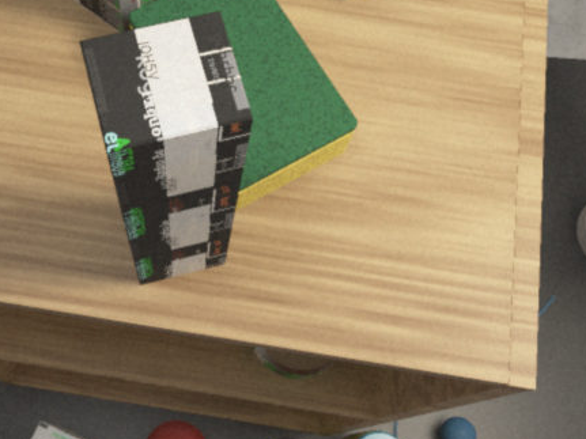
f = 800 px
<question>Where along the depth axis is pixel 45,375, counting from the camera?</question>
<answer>~0.957 m</answer>
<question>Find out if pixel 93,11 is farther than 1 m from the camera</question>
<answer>nope</answer>
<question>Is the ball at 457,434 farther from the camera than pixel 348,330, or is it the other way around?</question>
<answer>the ball at 457,434</answer>
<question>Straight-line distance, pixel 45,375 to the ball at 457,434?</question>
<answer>~0.503 m</answer>
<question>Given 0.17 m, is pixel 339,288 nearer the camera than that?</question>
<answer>nope</answer>
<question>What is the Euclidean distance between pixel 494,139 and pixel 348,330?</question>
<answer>~0.137 m</answer>
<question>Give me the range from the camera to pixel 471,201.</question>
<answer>~0.440 m</answer>
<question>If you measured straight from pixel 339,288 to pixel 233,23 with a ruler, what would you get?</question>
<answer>~0.148 m</answer>
